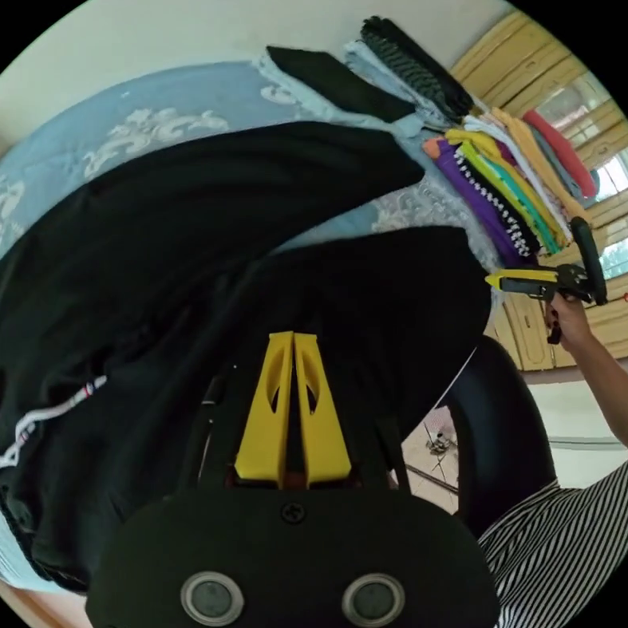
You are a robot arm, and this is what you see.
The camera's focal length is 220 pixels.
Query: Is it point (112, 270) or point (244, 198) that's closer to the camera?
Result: Point (112, 270)
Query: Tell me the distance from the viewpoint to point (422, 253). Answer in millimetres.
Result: 363 mm
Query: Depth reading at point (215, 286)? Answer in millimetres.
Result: 235 mm
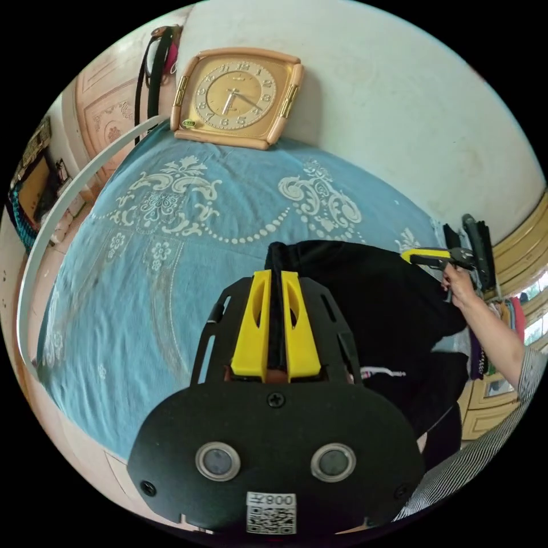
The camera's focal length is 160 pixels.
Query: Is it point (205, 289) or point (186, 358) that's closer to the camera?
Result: Point (186, 358)
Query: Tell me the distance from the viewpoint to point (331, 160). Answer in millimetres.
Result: 550 mm
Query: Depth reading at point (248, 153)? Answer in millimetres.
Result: 442 mm
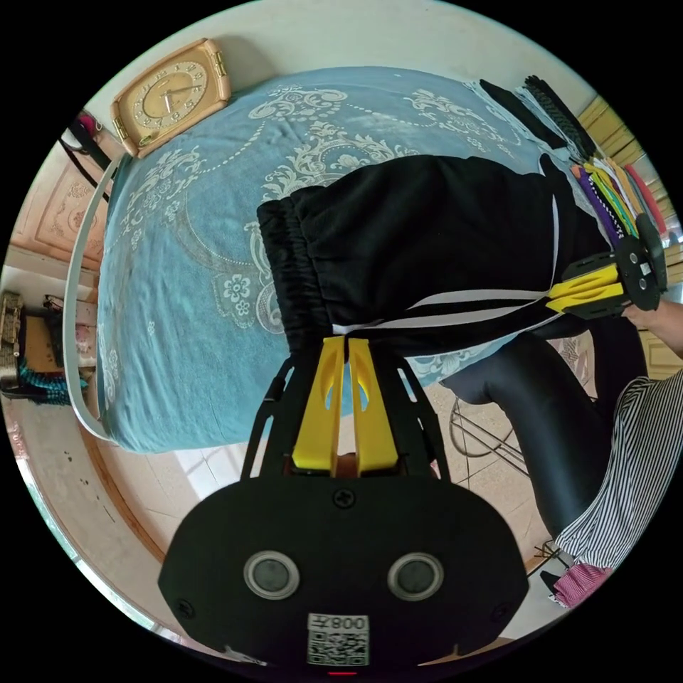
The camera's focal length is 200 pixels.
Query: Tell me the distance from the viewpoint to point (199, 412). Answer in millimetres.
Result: 260 mm
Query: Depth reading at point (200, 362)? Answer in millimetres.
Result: 260 mm
